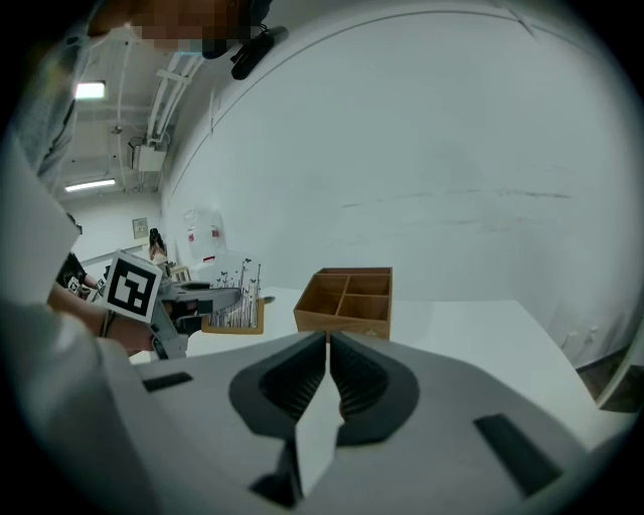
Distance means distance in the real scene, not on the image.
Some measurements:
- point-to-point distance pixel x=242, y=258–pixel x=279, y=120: 34.9 in
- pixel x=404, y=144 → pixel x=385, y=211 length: 10.7 in
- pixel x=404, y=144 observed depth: 17.9 in
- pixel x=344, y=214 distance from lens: 24.9 in
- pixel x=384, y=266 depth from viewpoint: 23.7 in
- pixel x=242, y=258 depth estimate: 10.5 in
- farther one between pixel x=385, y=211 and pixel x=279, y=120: pixel x=279, y=120
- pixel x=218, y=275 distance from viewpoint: 9.2 in
